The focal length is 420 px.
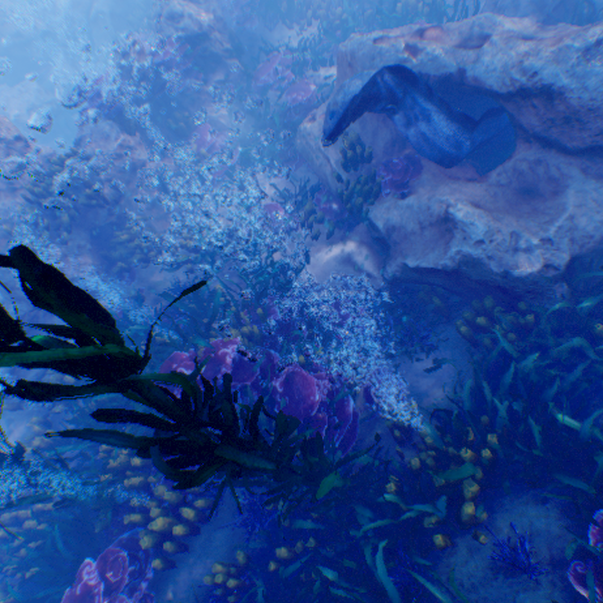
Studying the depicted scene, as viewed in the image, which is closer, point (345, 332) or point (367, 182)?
point (345, 332)

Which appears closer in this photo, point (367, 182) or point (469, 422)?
point (469, 422)

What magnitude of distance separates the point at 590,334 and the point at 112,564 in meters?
7.76

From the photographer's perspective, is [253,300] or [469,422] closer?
[469,422]

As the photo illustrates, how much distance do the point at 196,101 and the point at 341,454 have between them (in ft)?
30.3

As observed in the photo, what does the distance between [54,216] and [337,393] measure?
7.26 meters

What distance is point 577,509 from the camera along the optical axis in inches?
179

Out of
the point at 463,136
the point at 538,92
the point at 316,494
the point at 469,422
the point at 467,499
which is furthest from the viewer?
the point at 463,136

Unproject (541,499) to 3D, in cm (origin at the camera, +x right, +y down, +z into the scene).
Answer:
(286, 236, 491)

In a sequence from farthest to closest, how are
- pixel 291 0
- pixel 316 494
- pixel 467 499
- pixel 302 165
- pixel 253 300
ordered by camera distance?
pixel 291 0 → pixel 302 165 → pixel 253 300 → pixel 467 499 → pixel 316 494

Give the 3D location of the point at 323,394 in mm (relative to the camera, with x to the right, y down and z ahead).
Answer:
(341, 1452, 6473)

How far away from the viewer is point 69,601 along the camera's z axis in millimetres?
5932

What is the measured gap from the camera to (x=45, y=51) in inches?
755

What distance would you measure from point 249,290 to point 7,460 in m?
5.06

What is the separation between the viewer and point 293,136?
10.9 metres

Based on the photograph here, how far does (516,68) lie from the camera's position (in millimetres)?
6090

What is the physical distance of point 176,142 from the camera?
11.1 m

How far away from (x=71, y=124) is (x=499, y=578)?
21965 mm

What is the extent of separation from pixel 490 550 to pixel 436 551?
24.7 inches

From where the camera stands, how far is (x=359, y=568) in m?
5.04

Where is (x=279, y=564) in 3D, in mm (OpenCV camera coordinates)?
(-278, 3463, 5480)

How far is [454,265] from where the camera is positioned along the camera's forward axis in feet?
21.3

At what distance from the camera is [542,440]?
17.1 feet
